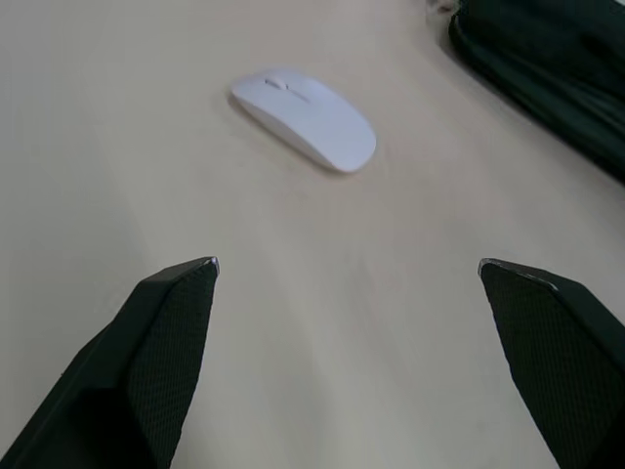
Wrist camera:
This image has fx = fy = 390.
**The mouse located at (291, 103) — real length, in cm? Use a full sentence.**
At full length, the mouse located at (291, 103) measures close to 11.5 centimeters.

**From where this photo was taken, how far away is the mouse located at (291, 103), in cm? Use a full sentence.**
The distance between the lens and the mouse located at (291, 103) is 28.6 centimeters.

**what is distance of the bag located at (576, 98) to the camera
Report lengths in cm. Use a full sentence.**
The distance from the camera to the bag located at (576, 98) is 34.3 centimeters.

